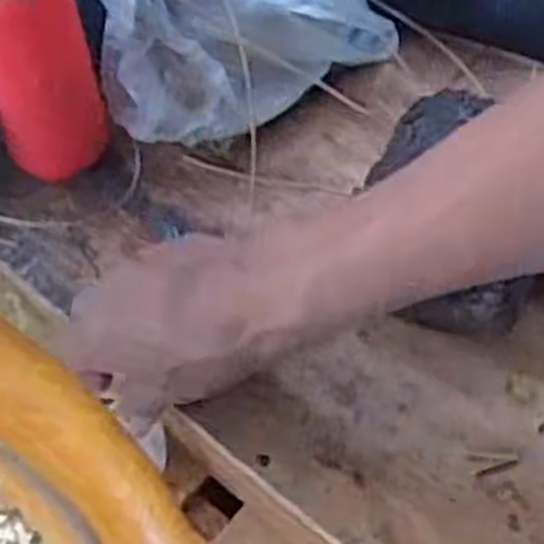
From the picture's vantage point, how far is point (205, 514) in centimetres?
54.5

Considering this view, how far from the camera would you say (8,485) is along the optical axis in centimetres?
27.0

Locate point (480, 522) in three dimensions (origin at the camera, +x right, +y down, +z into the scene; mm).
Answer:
(98, 118, 452)

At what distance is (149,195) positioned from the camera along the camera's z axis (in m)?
0.549

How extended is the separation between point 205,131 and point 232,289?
164 millimetres

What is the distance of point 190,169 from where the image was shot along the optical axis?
0.557 m

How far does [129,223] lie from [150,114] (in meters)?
0.061

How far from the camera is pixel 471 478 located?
0.463 metres

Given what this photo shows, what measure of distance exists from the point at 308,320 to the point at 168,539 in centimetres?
11.4

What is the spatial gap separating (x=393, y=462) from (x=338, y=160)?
18.5 cm

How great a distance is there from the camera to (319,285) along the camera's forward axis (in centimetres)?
37.5

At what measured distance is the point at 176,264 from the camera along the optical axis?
419 mm

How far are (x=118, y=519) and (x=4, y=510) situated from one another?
0.034 metres

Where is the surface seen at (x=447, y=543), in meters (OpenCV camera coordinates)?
(0.082, 0.126, 0.447)

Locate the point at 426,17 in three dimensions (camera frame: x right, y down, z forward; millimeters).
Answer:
(95, -156, 583)

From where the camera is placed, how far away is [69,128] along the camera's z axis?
514 mm

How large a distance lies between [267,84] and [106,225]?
11.7 centimetres

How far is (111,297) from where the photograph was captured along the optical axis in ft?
1.365
